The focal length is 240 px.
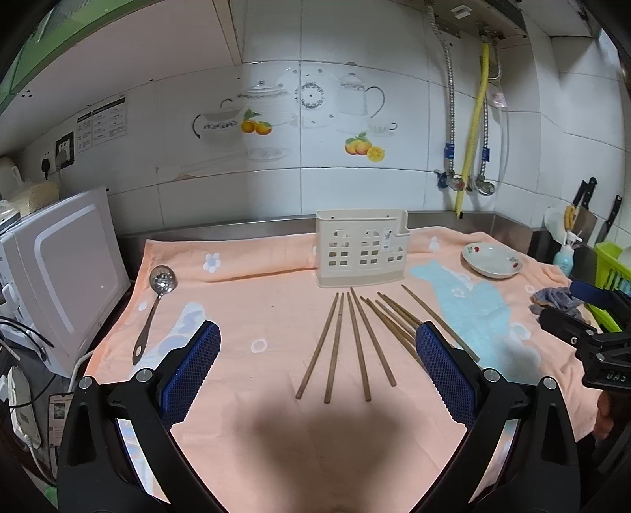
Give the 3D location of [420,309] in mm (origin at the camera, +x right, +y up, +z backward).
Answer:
(191, -100, -415)

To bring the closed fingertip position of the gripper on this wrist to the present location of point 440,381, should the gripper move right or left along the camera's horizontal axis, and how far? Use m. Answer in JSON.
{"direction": "right", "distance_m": 0.049}

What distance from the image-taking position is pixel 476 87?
0.477m

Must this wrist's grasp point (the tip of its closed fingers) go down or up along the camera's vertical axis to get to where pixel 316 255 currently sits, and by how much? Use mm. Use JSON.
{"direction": "up", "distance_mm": 34}

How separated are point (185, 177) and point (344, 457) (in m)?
0.561

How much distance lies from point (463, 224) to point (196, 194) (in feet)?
2.350

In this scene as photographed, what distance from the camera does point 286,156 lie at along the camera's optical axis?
19.22 inches

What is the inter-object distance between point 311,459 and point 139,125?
65.8 cm

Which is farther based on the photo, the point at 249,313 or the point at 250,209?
the point at 250,209

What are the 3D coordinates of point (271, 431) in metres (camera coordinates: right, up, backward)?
(-0.051, -0.192, -0.211)

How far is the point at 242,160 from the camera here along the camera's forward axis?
472 mm

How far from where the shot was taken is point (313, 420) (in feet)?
0.744

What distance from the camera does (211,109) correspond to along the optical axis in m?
0.408

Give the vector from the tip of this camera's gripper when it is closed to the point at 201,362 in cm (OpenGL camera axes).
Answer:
(-4.8, -1.0, 4.5)

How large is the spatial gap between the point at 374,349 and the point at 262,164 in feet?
1.368

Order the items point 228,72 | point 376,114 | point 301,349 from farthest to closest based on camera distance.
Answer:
point 376,114 > point 228,72 > point 301,349

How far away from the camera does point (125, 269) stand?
1.386 ft

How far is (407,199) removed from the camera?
0.590 m

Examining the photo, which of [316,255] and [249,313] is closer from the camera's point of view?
[249,313]

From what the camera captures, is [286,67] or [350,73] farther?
[350,73]

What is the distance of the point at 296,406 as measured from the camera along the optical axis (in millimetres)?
245

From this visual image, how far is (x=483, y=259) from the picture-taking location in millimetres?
567

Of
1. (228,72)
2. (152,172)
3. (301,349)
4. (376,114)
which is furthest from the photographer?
(376,114)

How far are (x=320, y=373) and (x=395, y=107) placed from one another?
1.873ft

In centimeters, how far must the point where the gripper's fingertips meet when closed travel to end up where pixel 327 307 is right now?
30.2

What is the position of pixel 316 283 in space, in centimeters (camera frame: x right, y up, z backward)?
(-0.3, -5.9, -49.6)

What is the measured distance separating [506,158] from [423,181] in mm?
349
